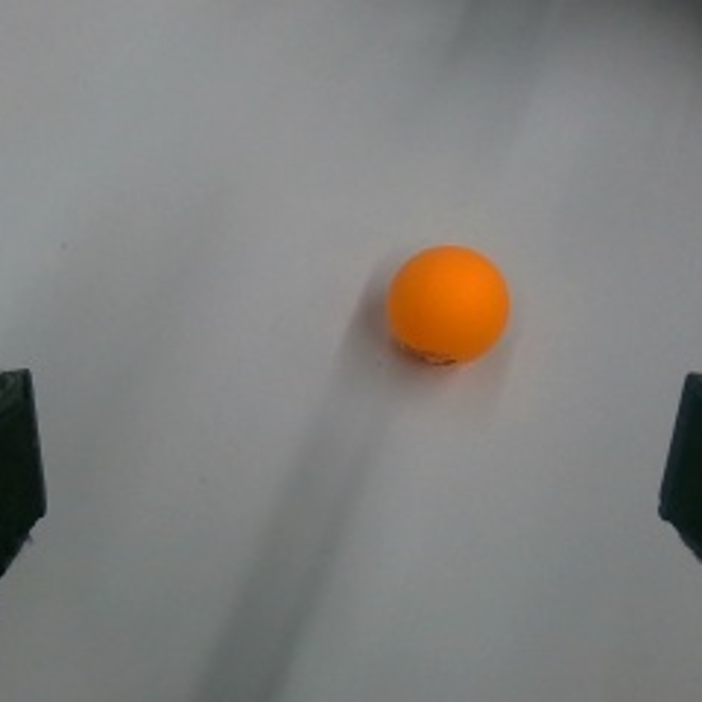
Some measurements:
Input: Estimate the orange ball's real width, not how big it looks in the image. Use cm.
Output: 3.8
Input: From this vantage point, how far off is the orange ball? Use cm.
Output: 19.8
